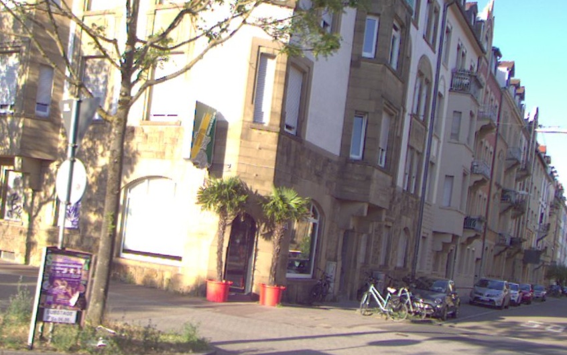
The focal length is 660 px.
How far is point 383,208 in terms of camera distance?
84.7 feet

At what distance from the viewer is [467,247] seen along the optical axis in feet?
153

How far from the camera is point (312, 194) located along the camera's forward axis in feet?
72.6

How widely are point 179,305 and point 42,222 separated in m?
7.78

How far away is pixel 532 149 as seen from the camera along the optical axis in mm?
74136

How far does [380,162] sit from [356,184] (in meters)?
2.21

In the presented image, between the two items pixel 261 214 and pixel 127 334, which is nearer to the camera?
pixel 127 334

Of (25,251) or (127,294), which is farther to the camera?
(25,251)

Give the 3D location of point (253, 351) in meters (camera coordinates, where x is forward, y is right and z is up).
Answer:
(11.60, -0.54, -2.99)

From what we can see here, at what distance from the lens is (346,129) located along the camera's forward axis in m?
24.2

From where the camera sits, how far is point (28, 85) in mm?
21777

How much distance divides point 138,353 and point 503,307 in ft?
108

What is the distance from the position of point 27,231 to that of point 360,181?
469 inches

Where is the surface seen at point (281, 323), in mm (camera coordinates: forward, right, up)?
(15956, -65, -3406)

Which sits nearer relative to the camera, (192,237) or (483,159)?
(192,237)

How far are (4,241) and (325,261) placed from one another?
11548 millimetres

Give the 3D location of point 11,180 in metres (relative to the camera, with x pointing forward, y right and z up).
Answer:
(23.30, -9.87, -0.05)

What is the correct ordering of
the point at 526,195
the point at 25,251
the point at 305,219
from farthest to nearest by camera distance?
the point at 526,195 → the point at 25,251 → the point at 305,219

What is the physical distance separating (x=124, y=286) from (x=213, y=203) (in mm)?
3952

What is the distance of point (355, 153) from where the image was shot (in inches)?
1083

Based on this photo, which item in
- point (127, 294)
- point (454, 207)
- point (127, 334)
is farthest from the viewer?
point (454, 207)

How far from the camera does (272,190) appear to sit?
1948 cm

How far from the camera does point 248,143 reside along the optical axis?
63.2 feet
